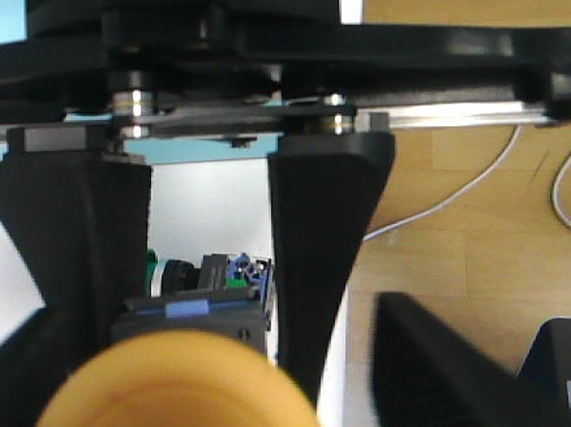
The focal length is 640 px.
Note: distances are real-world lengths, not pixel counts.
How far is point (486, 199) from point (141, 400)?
1.16 meters

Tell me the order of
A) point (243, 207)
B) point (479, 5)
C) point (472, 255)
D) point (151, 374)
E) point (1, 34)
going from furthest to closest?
point (479, 5) → point (472, 255) → point (1, 34) → point (243, 207) → point (151, 374)

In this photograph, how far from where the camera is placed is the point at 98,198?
0.12 meters

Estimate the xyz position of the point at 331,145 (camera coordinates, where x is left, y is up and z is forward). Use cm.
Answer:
(-0.8, 1.2, 11.0)

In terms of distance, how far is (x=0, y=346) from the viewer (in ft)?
0.31

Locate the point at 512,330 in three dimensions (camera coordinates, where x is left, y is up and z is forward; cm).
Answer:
(-35.8, -18.1, 107.0)

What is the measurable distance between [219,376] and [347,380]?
42.15 inches

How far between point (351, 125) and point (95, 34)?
49 mm

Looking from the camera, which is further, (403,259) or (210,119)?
(403,259)

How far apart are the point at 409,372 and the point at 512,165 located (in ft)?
3.84

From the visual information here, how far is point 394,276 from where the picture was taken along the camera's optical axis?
1152mm

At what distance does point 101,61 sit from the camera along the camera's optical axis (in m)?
0.11

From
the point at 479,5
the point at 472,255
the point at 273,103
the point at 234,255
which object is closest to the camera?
the point at 273,103

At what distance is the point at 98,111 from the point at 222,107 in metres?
0.03

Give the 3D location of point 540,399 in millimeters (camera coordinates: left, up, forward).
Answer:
(-30, -22, 81)

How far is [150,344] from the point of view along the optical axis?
80 mm

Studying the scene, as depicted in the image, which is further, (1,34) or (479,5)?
(479,5)

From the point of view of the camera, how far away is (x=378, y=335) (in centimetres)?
10.9

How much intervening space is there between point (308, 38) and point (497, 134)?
1190mm

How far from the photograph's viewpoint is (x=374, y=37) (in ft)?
0.37

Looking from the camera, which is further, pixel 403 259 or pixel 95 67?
pixel 403 259

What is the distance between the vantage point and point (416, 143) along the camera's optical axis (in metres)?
1.25

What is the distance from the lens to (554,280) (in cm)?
109.3
